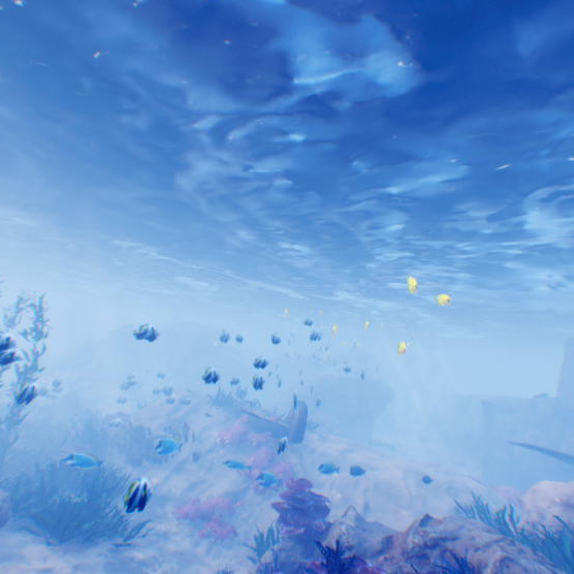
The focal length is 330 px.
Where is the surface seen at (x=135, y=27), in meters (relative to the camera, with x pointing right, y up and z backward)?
(-3.42, 5.88, -7.42)

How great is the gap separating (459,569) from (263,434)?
495 inches

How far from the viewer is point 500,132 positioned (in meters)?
8.98

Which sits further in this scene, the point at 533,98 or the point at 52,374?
the point at 52,374

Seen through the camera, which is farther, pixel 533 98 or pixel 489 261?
pixel 489 261

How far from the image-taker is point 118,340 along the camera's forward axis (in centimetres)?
4094

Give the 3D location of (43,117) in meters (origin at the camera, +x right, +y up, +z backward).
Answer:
(-8.06, 5.64, -10.94)

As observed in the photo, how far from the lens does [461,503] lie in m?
12.1

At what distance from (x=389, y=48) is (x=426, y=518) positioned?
408 inches

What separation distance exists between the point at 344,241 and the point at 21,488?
16390mm

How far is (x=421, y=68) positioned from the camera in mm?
7456

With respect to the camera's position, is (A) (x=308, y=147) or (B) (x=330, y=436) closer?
(A) (x=308, y=147)

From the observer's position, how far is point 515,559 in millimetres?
5399

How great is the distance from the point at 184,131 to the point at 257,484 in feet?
46.1

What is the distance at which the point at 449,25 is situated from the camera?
255 inches

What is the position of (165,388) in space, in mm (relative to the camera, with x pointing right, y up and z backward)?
(-7287, -6104, -20050)

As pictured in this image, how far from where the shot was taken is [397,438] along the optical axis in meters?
35.9

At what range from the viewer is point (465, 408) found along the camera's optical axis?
3368 cm

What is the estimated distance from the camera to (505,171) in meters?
10.5

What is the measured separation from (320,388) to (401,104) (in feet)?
86.6

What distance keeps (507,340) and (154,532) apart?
4493cm

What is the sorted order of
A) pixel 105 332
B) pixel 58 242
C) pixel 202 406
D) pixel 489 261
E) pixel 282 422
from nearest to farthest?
pixel 282 422 < pixel 489 261 < pixel 202 406 < pixel 58 242 < pixel 105 332

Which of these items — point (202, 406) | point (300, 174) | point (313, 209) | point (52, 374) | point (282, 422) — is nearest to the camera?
point (300, 174)
